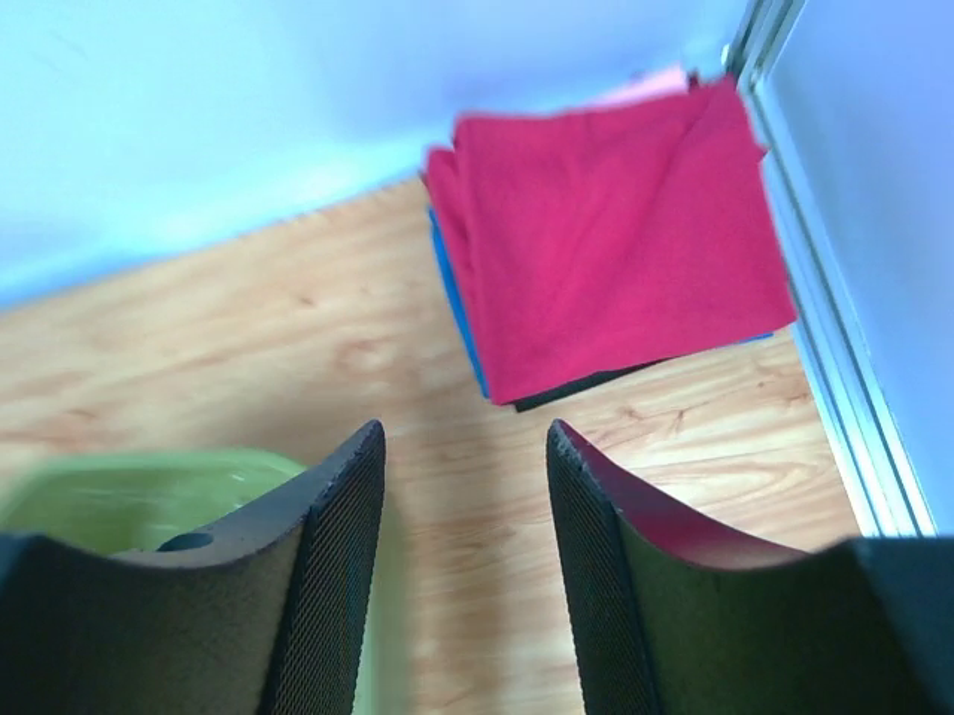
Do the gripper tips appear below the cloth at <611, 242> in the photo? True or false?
true
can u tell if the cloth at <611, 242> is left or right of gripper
right
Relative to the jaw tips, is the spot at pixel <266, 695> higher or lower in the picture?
lower
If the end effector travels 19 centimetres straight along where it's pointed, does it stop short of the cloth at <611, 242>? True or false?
true
